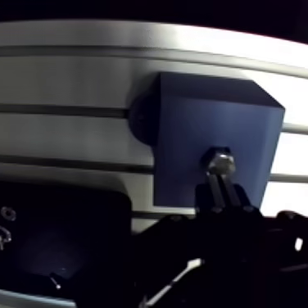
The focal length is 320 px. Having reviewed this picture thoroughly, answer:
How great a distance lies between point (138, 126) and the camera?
0.242 metres

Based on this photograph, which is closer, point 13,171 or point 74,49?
point 74,49

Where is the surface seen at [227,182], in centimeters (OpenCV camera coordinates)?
(3.9, 1.5, 16.5)

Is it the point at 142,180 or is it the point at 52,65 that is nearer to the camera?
the point at 52,65

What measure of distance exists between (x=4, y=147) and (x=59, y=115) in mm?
66

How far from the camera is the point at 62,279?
0.330 meters

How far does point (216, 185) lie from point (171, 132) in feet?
0.137

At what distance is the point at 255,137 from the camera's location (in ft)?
0.597

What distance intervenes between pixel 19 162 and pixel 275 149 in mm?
219

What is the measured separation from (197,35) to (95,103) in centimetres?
9.5

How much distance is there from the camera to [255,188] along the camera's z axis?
0.197 meters

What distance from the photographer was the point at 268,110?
0.174 m

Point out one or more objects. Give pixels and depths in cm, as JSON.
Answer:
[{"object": "silvery steel bolt", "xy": [220, 161], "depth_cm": 18.0}]

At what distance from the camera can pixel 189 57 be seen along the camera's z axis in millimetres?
232

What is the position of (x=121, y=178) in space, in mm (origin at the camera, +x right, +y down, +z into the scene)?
(-29, 22, 279)

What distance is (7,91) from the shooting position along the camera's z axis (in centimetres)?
24.1

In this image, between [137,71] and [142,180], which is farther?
[142,180]

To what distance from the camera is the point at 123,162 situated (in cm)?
27.2
